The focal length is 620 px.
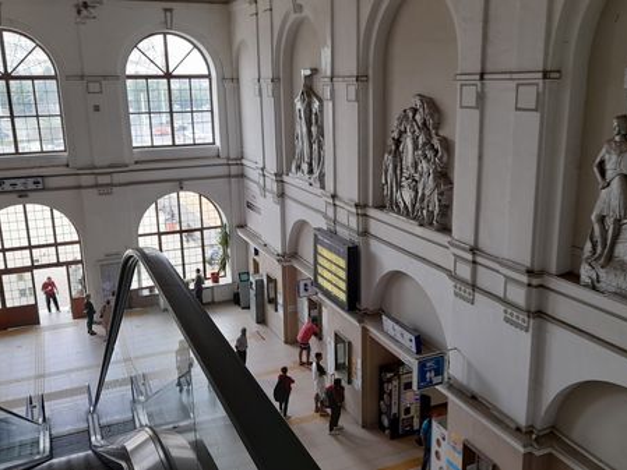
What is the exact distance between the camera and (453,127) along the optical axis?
8549 millimetres

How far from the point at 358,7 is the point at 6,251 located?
41.8 ft

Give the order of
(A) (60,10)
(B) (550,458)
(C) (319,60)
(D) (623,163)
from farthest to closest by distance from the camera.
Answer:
(A) (60,10) → (C) (319,60) → (B) (550,458) → (D) (623,163)

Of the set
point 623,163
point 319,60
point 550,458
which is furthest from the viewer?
point 319,60

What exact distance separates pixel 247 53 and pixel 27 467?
12.4 metres

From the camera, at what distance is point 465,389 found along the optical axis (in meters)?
8.24

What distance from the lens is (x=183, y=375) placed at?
5188 millimetres

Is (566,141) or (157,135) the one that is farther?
(157,135)

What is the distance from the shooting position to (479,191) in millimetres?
7636

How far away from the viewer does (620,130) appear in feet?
19.0

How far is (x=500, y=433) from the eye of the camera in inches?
289

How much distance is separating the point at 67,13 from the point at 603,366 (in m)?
15.5

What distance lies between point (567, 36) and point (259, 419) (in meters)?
5.60

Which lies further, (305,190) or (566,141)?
(305,190)

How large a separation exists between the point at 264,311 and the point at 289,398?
15.0 ft

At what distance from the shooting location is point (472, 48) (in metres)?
7.36

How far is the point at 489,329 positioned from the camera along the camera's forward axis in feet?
25.2

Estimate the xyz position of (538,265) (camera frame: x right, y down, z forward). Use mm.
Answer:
(2507, 343, 6805)

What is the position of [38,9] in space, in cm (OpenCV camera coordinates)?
(-704, -580, 1595)

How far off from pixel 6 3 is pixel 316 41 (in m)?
8.52

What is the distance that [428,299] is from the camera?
967 cm

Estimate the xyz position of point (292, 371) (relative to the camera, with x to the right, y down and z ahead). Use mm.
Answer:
(-488, 3211, 14461)

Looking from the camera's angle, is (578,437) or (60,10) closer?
(578,437)
